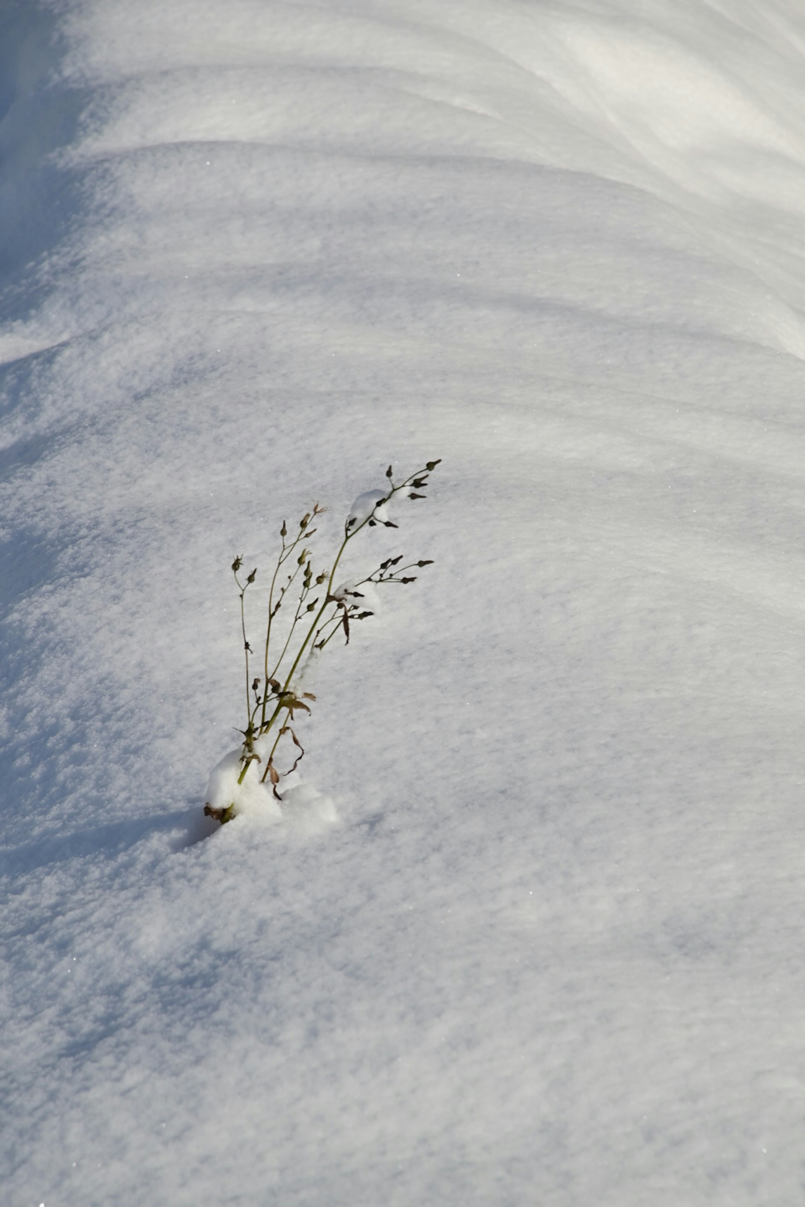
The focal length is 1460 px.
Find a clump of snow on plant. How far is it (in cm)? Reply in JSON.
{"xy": [263, 799], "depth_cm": 89.3}
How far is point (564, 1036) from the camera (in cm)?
78.2
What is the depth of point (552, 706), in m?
0.98
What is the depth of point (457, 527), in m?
1.12
